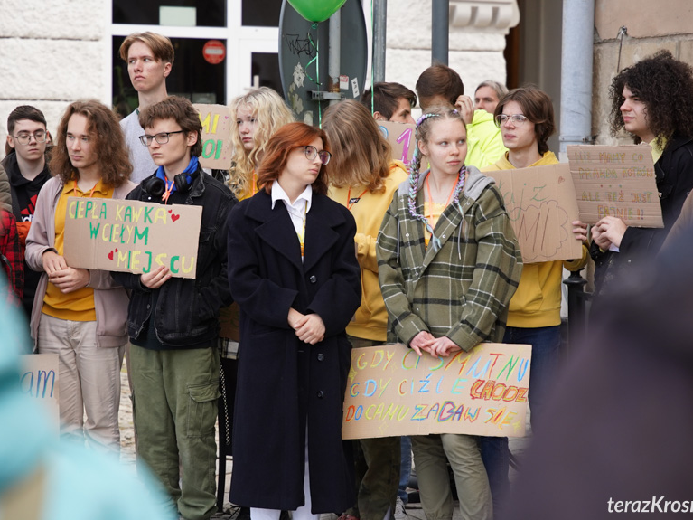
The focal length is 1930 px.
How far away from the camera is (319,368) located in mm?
8586

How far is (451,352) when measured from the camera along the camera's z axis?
844 cm

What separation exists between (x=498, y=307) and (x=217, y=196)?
1.92 metres

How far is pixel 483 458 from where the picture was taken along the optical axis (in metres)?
8.99

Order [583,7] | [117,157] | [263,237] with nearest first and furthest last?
1. [263,237]
2. [117,157]
3. [583,7]

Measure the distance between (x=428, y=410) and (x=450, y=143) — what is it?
1229 mm

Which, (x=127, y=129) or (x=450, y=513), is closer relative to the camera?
(x=450, y=513)

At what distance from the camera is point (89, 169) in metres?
10.2

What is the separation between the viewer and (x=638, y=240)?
8.98 meters

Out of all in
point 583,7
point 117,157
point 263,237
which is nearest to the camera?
point 263,237

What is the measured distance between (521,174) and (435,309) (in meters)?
1.34

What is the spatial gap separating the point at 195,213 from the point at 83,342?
0.98m

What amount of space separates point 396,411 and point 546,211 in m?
1.51

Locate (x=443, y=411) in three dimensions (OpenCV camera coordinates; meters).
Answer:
(0.43, 0.67, 8.51)

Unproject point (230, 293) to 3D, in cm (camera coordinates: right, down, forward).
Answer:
(-53, 15, 891)

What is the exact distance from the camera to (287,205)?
28.9ft

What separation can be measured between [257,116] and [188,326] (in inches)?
63.8

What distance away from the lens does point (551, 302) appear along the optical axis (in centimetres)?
956

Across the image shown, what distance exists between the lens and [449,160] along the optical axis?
877cm

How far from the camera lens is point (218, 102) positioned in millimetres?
20753

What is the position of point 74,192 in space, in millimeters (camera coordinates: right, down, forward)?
(-1426, -355, 10104)

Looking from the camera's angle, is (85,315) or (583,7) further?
(583,7)
